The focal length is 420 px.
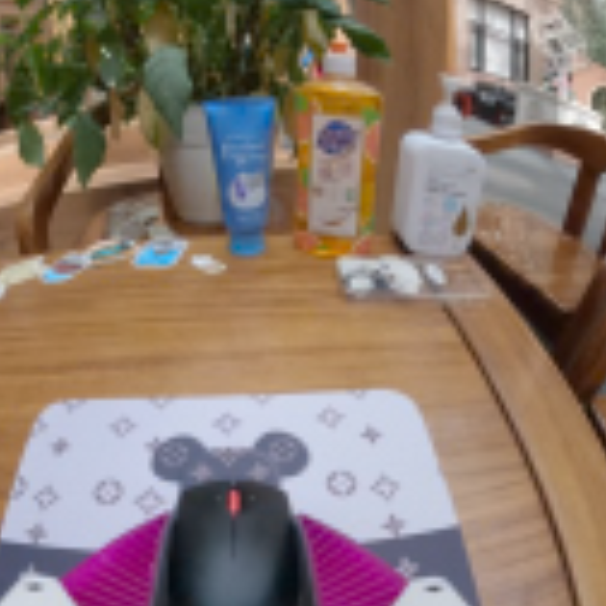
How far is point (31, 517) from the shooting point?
17.5 centimetres

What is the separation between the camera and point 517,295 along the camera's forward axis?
808 millimetres

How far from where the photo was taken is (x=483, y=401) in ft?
0.913

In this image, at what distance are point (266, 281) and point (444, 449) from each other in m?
0.222

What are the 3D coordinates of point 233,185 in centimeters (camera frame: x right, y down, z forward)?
(-6.3, -11.5, 39.2)

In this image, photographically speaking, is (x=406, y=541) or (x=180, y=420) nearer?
(x=406, y=541)

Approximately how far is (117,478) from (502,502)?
0.746 ft

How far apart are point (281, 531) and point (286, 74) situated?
81.6 centimetres

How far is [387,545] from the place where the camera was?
185 mm

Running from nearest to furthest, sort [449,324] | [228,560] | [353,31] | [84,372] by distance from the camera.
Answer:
[228,560] → [84,372] → [449,324] → [353,31]

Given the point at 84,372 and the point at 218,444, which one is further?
the point at 84,372

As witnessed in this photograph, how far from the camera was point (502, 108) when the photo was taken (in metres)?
5.393

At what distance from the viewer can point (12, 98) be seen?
27.84 inches

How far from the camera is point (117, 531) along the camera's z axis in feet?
0.583

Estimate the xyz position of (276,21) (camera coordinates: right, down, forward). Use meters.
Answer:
(-0.022, -0.536, 0.659)

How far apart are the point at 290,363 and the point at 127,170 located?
55.02 inches

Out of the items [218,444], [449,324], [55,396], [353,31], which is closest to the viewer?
[218,444]

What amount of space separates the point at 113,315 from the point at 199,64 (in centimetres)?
58.1

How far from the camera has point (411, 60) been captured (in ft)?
4.203

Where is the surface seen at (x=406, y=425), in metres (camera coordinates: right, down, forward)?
(0.068, 0.075, 0.255)

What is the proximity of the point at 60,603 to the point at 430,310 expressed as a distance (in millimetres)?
351

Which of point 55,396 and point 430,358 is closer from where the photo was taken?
point 55,396

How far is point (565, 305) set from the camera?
0.710 meters
